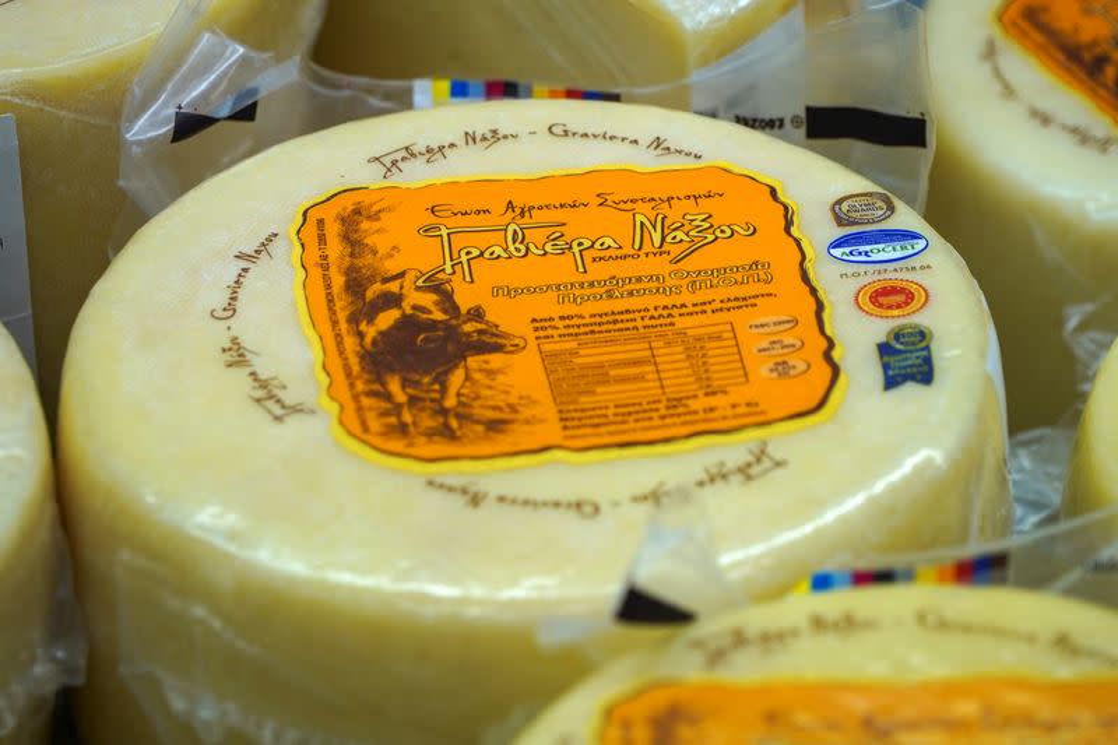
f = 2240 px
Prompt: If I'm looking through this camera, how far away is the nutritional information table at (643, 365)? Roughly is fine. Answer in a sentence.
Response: From where the picture was taken, the nutritional information table at (643, 365) is about 66 centimetres away.

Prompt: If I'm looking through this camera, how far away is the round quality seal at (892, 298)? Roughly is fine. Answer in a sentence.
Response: From where the picture was taken, the round quality seal at (892, 298) is about 69 centimetres away.

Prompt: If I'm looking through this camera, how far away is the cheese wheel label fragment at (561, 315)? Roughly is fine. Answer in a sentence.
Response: From where the picture was taken, the cheese wheel label fragment at (561, 315) is about 68 centimetres away.

